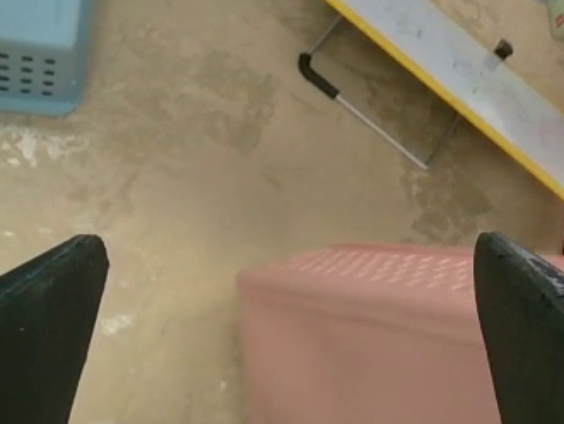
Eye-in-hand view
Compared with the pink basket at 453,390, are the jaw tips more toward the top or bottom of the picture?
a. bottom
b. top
b. top
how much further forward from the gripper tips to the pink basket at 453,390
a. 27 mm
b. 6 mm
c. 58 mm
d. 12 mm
a. 27 mm
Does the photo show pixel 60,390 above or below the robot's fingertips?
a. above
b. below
b. below
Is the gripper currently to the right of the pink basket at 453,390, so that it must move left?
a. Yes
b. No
b. No
